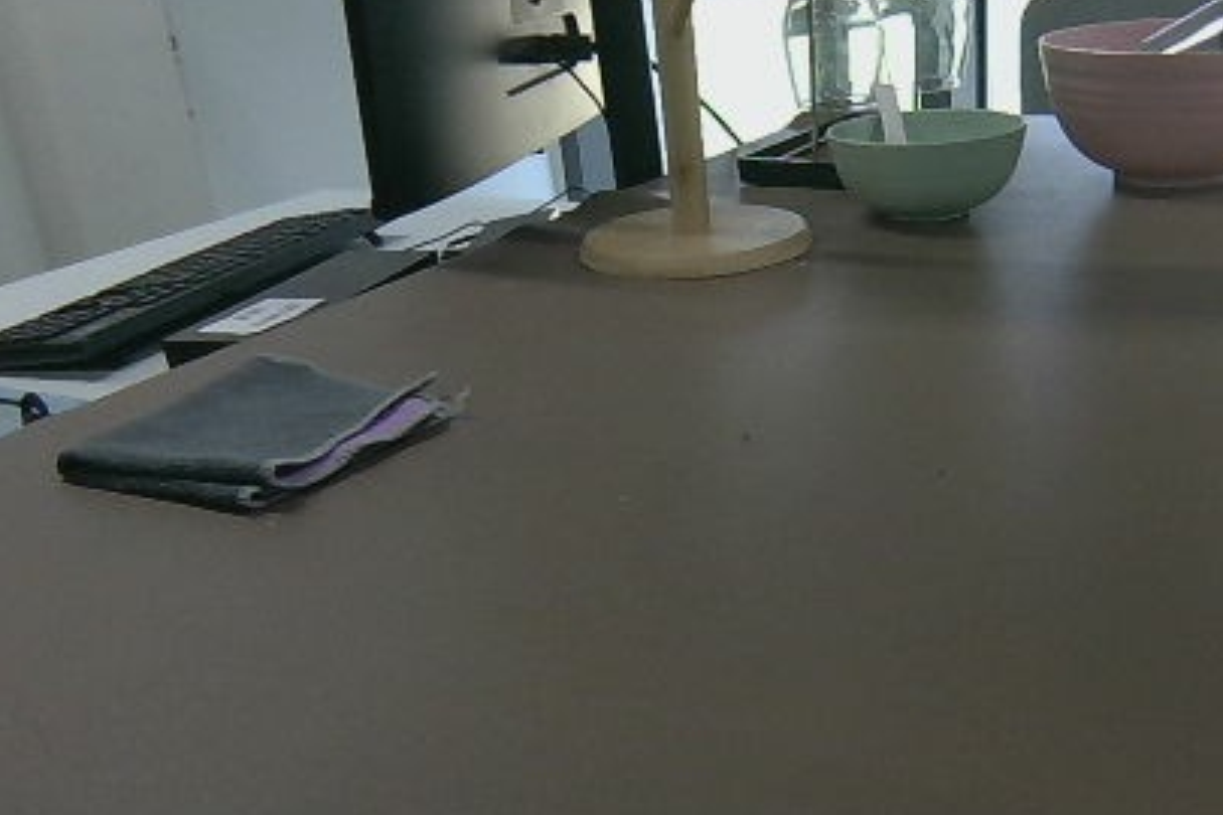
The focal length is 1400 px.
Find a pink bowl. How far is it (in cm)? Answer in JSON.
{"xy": [1170, 122], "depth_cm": 91.9}
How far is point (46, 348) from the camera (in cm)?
107.1
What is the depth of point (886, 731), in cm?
39.0
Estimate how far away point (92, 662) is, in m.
0.46
